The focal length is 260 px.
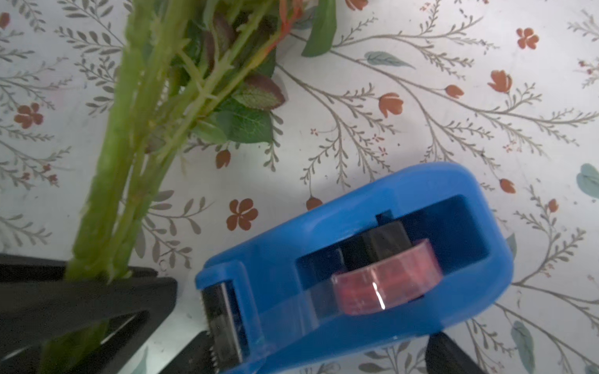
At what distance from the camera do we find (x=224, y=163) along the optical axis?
149 mm

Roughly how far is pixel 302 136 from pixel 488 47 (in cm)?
13.6

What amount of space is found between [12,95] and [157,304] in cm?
14.8

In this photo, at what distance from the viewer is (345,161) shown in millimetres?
148

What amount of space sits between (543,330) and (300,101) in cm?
17.4

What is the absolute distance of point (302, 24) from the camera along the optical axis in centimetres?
17.2

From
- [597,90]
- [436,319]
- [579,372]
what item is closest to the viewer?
[436,319]

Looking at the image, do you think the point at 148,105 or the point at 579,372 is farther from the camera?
the point at 579,372

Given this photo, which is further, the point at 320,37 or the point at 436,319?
the point at 320,37

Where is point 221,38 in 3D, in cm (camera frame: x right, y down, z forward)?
(-3.1, -5.6, 11.2)

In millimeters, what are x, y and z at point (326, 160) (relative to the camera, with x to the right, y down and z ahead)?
(16, -14, 148)

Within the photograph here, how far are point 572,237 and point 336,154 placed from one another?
140 mm

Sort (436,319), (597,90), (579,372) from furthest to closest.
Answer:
(597,90) → (579,372) → (436,319)

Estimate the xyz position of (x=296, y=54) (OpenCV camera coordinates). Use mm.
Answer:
(-1, -76, 166)

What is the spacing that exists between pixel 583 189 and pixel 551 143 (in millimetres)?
30

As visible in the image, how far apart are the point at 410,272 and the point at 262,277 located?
0.05m

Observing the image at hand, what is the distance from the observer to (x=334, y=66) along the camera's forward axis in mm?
164

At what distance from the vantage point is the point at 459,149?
0.484ft

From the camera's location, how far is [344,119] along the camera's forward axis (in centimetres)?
15.4

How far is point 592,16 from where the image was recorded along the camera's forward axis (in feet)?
0.56

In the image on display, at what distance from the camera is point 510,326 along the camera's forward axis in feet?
0.40

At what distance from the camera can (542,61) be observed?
16.2 centimetres

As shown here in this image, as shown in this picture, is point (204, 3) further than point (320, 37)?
No
